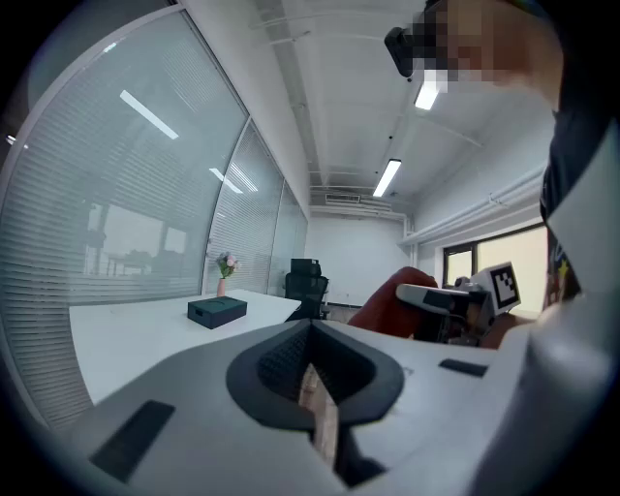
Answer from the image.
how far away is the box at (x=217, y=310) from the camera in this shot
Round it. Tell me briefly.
0.5 m.
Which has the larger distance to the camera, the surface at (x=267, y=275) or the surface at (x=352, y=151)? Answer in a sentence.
That's the surface at (x=352, y=151).
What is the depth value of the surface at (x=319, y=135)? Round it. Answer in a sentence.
It's about 2.3 m away.
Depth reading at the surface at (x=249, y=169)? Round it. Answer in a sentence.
It's about 1.3 m away.
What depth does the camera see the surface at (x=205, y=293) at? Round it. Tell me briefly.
Somewhere near 0.9 m.
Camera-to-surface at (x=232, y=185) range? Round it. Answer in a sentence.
I'd say 1.1 m.
